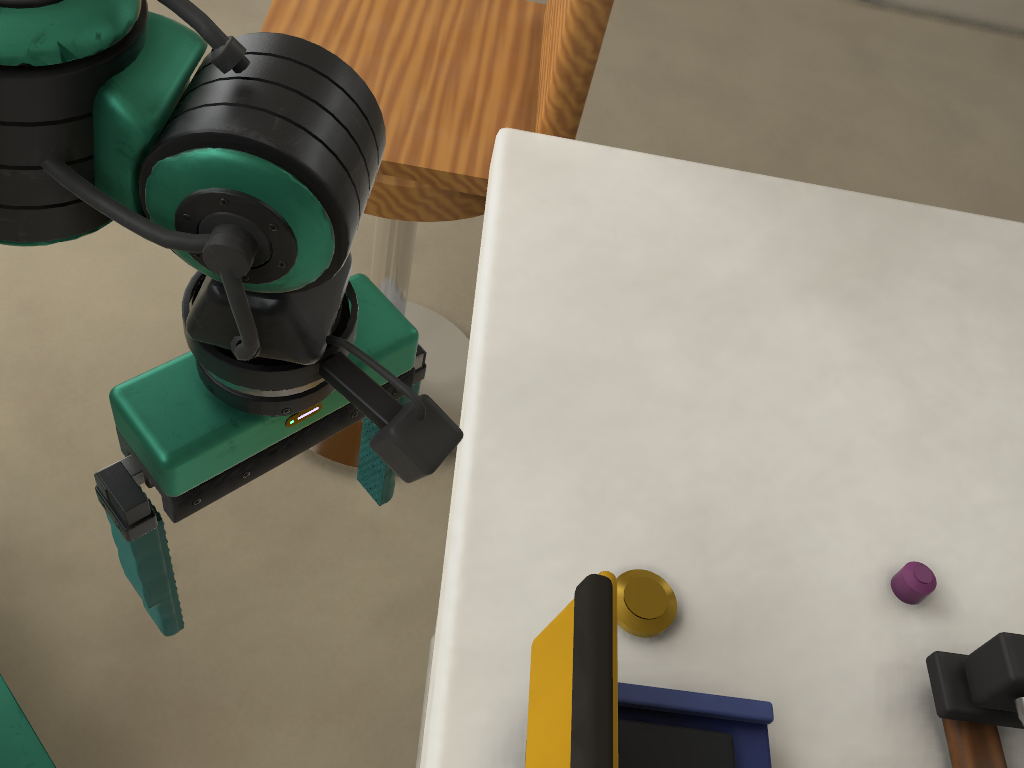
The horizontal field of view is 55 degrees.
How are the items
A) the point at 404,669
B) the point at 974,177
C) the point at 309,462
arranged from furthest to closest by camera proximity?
the point at 974,177 > the point at 309,462 > the point at 404,669

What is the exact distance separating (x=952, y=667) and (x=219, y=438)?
2.041ft

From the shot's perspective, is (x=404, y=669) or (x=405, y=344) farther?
(x=404, y=669)

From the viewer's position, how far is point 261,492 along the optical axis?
1799mm

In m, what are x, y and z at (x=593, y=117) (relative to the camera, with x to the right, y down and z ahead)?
(0.221, -0.724, 2.663)

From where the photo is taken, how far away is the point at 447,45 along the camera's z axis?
144.4 centimetres

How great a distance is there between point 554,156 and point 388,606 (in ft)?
2.988

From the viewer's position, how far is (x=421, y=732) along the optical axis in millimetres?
1485

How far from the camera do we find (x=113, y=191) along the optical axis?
32.6cm

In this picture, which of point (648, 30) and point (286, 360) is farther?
point (648, 30)

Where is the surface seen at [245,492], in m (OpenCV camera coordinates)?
(-0.488, 0.199, 1.794)

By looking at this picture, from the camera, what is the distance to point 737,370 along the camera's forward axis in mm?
975

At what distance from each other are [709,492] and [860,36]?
2770mm

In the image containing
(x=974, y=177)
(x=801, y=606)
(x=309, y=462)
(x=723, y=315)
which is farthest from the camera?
(x=974, y=177)

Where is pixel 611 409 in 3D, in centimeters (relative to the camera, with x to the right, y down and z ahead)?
(9.3, 2.4, 91.7)

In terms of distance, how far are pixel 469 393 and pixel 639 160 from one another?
1.347 ft

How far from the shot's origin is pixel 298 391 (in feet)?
1.310

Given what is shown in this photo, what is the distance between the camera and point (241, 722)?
1.548m

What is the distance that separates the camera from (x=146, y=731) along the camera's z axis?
4.972 feet

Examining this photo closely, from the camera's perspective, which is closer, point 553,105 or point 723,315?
point 723,315

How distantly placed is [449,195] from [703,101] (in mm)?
1708

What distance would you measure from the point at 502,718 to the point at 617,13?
2.686m

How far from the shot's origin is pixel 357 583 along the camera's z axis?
1724 mm
